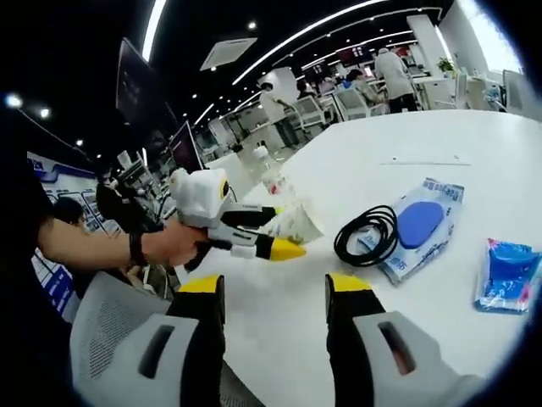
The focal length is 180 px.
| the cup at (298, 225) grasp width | 6.3 cm |
